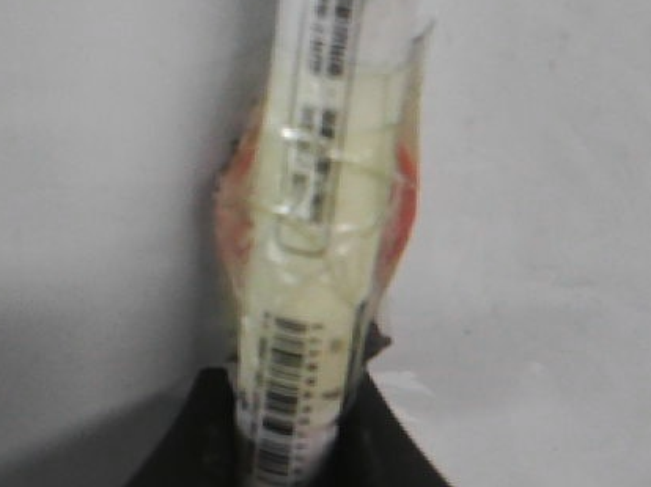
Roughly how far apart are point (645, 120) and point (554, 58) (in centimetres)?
2.1

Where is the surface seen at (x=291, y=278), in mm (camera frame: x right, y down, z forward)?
(-4, 4, 92)

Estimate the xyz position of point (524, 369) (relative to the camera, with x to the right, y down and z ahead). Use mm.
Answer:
(37, 23, 148)

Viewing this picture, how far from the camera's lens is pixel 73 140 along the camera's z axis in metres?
0.105

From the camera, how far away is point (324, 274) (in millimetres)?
91

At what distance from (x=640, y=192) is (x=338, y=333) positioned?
67 mm

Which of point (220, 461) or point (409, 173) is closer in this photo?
point (220, 461)

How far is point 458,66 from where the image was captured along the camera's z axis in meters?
0.114

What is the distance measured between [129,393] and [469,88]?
0.072 m

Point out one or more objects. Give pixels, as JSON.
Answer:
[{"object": "clear-barrelled marker", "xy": [324, 222]}]

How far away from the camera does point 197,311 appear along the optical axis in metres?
0.121

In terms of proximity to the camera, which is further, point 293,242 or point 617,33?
point 617,33

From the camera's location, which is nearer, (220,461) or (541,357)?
(220,461)

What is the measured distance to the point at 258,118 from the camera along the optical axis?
9.6 cm

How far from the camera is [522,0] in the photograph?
112mm

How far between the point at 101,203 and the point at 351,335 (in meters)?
0.042

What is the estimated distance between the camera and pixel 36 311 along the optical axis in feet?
0.380

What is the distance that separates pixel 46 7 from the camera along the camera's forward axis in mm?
96
